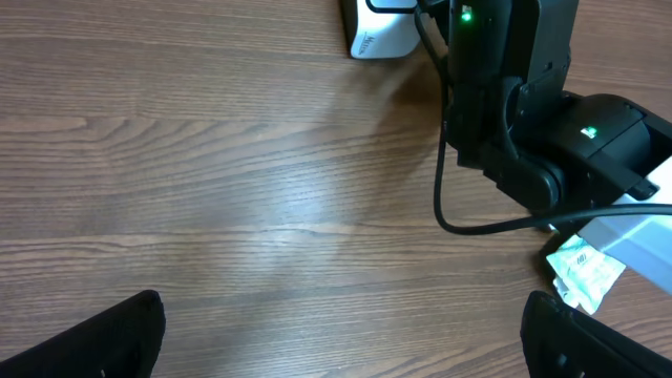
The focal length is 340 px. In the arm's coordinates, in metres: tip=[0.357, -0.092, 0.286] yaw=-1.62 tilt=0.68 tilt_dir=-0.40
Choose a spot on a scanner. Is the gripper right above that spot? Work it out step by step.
Scanner: pixel (380, 30)
Spot straight below the gripper: (263, 265)
Gap right in the picture ≈ 0.119 m
Gap up in the picture ≈ 0.270 m
Picture right, in the arm's axes = (cos(yaw), sin(yaw)) = (cos(-1.62), sin(-1.62)) = (-0.049, -0.999)
Picture up, in the arm's axes = (-sin(yaw), cos(yaw)) = (0.999, -0.049)
Move = gap right · picture right + gap up · picture up = 0.119 · (-0.049, -0.999) + 0.270 · (0.999, -0.049) = (0.264, -0.132) m
New position = tip + move = (0.357, -0.092) + (0.264, -0.132) = (0.621, -0.224) m
Distance to move = √(0.264² + (-0.132)²) = 0.295 m
Lined up (within 0.02 m)? 0.295 ≥ 0.02, so no
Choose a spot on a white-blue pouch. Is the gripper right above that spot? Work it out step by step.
White-blue pouch: pixel (583, 270)
Spot straight below the gripper: (263, 265)
Gap right in the picture ≈ 0.373 m
Gap up in the picture ≈ -0.005 m
Picture right, in the arm's axes = (cos(yaw), sin(yaw)) = (cos(-1.62), sin(-1.62)) = (-0.049, -0.999)
Picture up, in the arm's axes = (-sin(yaw), cos(yaw)) = (0.999, -0.049)
Move = gap right · picture right + gap up · picture up = 0.373 · (-0.049, -0.999) + (-0.005) · (0.999, -0.049) = (-0.023, -0.372) m
New position = tip + move = (0.357, -0.092) + (-0.023, -0.372) = (0.334, -0.464) m
Distance to move = √((-0.023)² + (-0.372)²) = 0.373 m
Lined up (within 0.02 m)? 0.373 ≥ 0.02, so no
